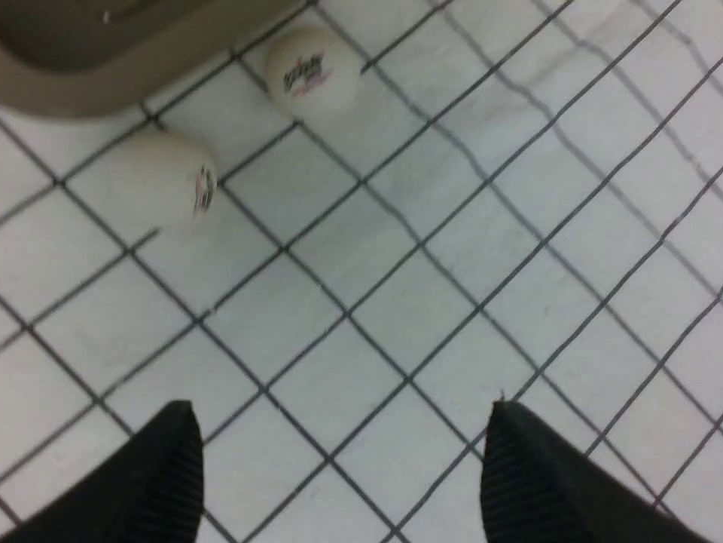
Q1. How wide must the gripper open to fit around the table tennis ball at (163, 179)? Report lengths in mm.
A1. Somewhere near 46 millimeters.

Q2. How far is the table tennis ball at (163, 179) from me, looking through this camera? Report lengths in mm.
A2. It's 290 millimeters away.

